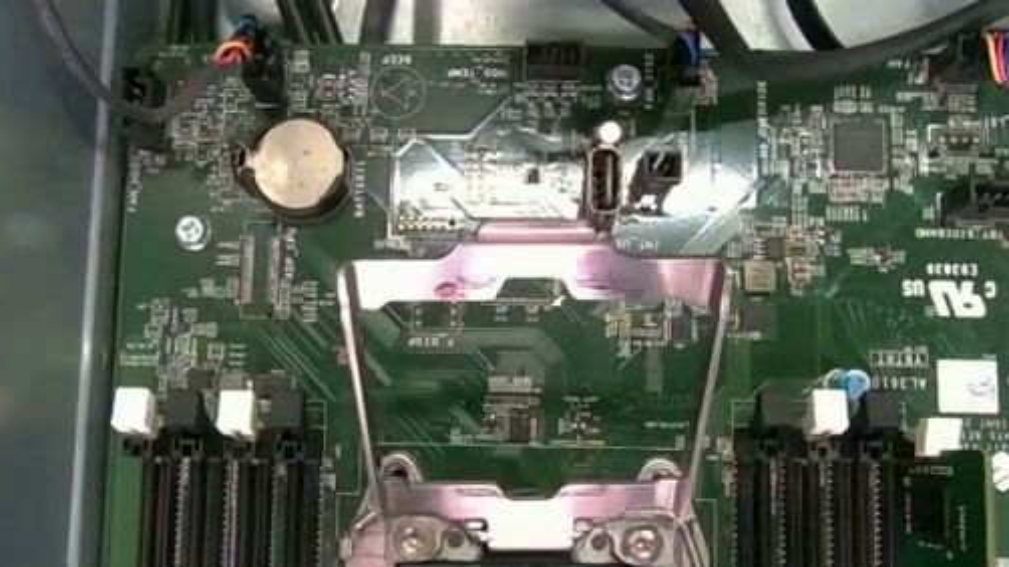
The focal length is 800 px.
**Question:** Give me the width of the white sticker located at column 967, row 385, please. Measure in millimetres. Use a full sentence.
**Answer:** In reality, the white sticker located at column 967, row 385 is 13 mm wide.

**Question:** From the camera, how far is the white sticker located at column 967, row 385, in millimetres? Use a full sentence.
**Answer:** Looking through the camera, the white sticker located at column 967, row 385 is about 170 mm away.

